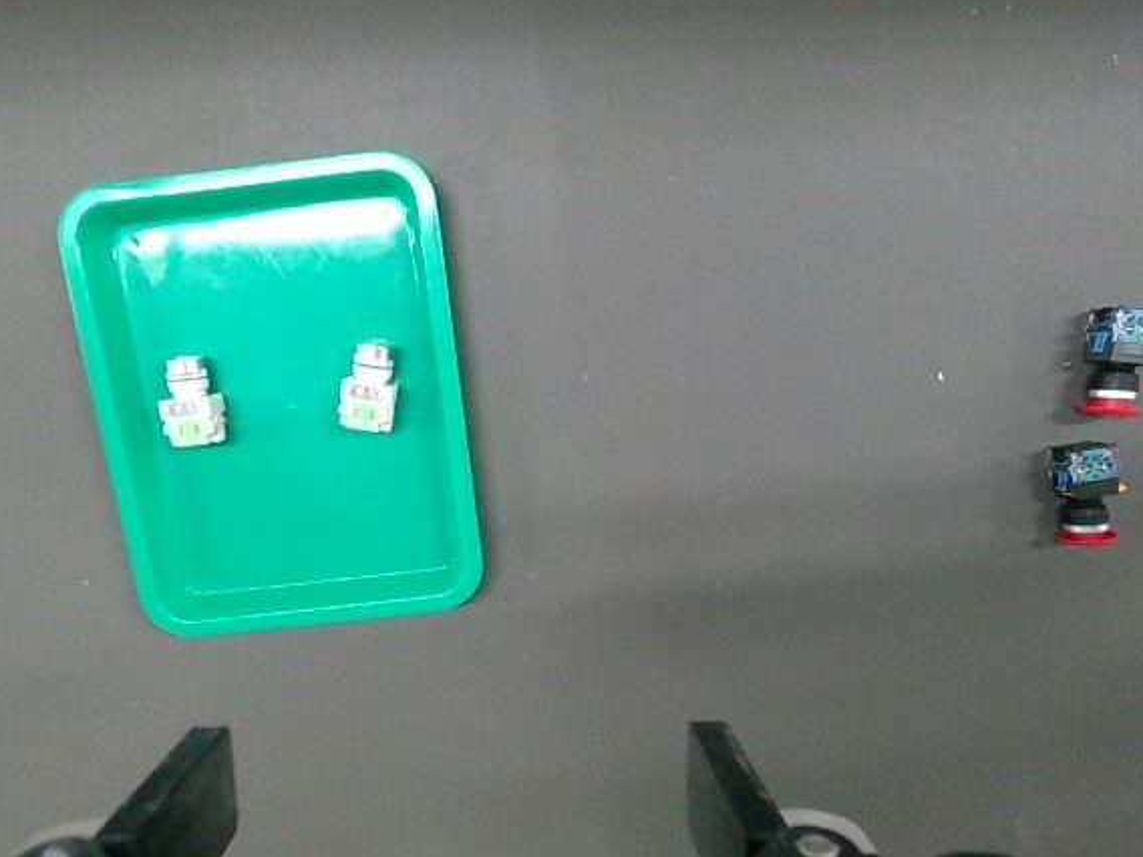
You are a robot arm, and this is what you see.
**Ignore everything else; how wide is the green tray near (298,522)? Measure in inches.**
10.3 inches or so.

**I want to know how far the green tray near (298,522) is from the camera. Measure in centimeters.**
I'd say 60.6 centimeters.

